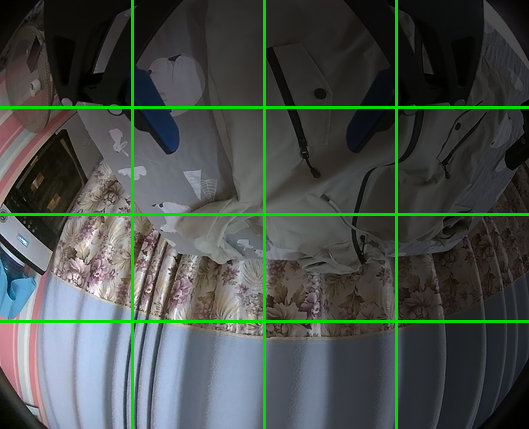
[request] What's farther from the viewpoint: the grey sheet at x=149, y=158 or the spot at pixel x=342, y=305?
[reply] Looks like the spot at pixel x=342, y=305.
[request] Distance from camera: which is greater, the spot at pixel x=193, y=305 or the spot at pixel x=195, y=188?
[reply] It would be the spot at pixel x=193, y=305.
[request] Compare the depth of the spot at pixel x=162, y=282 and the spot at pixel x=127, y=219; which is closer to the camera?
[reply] The spot at pixel x=162, y=282 is closer.
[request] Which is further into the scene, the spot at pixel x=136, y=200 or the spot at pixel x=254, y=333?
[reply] The farther one is the spot at pixel x=254, y=333.
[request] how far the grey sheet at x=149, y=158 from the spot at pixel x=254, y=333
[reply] Best guess: 56.6 cm.
